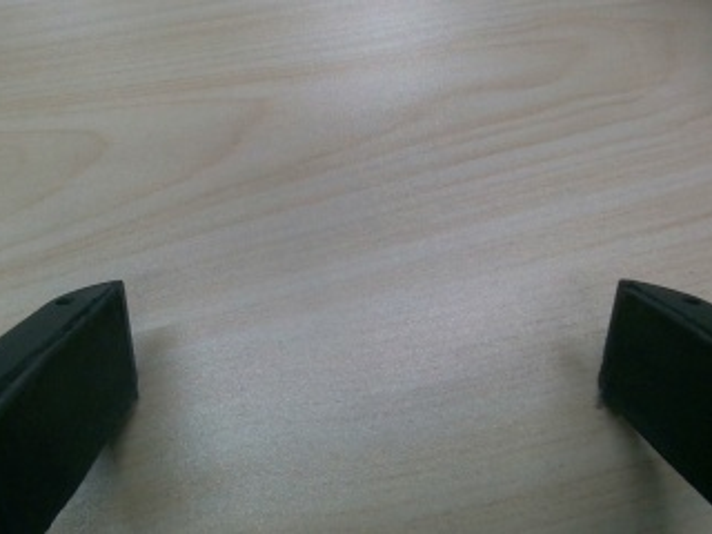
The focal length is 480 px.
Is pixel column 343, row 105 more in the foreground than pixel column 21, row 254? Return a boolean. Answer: False
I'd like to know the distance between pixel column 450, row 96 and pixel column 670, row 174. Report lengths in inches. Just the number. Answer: 2.4
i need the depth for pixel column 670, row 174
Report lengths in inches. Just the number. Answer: 5.3
